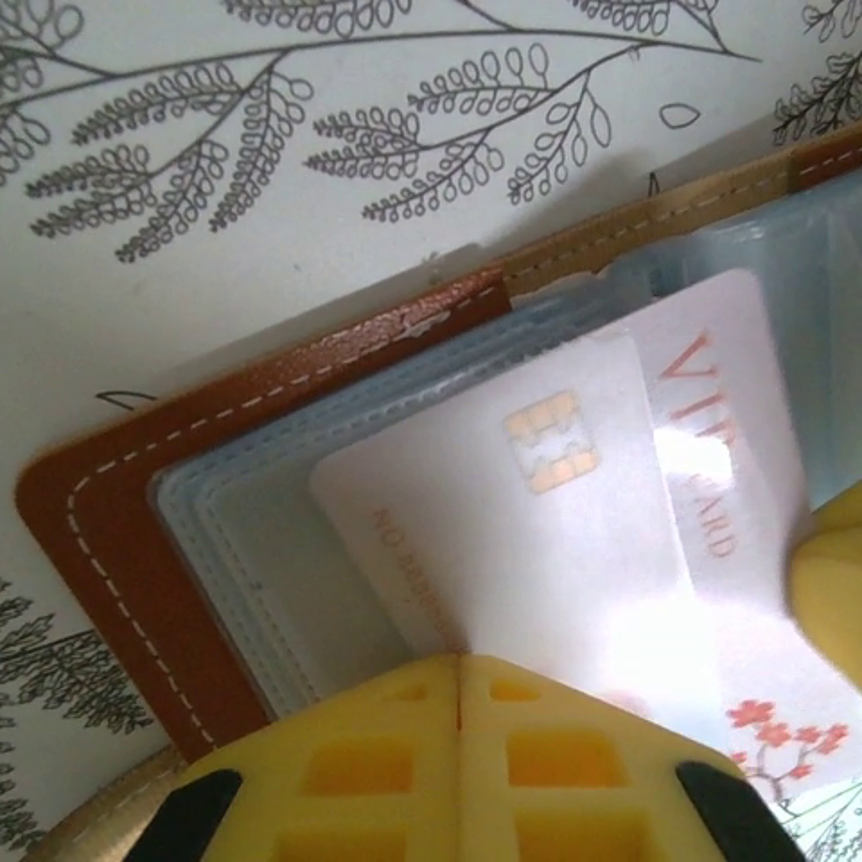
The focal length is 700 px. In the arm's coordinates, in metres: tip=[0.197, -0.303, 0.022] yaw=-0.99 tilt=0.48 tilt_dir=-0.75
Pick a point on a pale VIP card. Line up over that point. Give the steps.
Pale VIP card: pixel (724, 449)
Spot straight below the gripper: (428, 650)
Offset right in the image ~ 0.033 m
Offset up in the image ~ 0.032 m
Image right, in the arm's axes = (cos(yaw), sin(yaw)) = (cos(-0.99), sin(-0.99)) = (0.549, -0.836)
Image up, in the arm's axes = (-sin(yaw), cos(yaw)) = (0.836, 0.549)
Move = offset right * image right + offset up * image up = 0.033 * (0.549, -0.836) + 0.032 * (0.836, 0.549) = (0.045, -0.010) m
Goal = tip + move = (0.197, -0.303) + (0.045, -0.010) = (0.242, -0.313) m
Length of the move = sqrt(0.045**2 + (-0.010)**2) = 0.046 m
Lined up before moving (within 0.02 m)? 0.046 >= 0.02, so no
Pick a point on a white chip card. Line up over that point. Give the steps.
White chip card: pixel (474, 519)
Spot straight below the gripper: (428, 650)
Offset right in the image ~ 0.002 m
Offset up in the image ~ 0.026 m
Image right, in the arm's axes = (cos(yaw), sin(yaw)) = (cos(-0.99), sin(-0.99)) = (0.549, -0.836)
Image up, in the arm's axes = (-sin(yaw), cos(yaw)) = (0.836, 0.549)
Move = offset right * image right + offset up * image up = 0.002 * (0.549, -0.836) + 0.026 * (0.836, 0.549) = (0.023, 0.013) m
Goal = tip + move = (0.197, -0.303) + (0.023, 0.013) = (0.220, -0.290) m
Length of the move = sqrt(0.023**2 + 0.013**2) = 0.026 m
Lined up before moving (within 0.02 m)? 0.026 >= 0.02, so no
